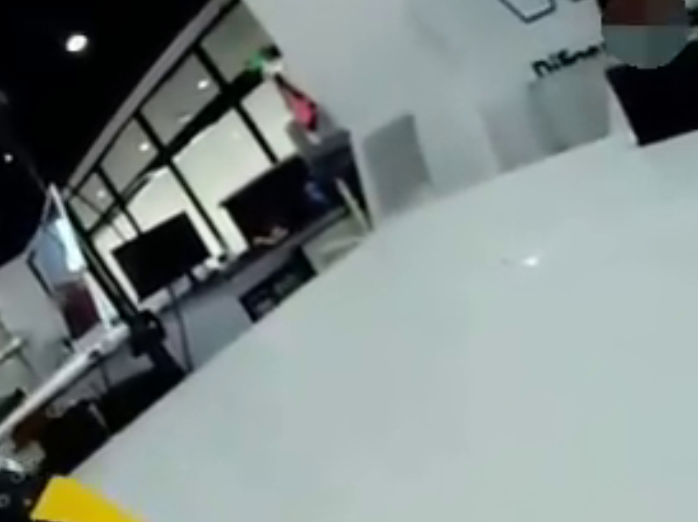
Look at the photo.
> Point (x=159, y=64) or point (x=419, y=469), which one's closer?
point (x=419, y=469)
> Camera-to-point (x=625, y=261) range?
39.2cm
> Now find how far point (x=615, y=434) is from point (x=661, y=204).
34.3cm
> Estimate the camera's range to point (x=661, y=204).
46.8cm
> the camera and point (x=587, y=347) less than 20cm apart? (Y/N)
N
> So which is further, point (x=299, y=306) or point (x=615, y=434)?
point (x=299, y=306)
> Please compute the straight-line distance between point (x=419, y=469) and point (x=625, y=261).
25.1cm
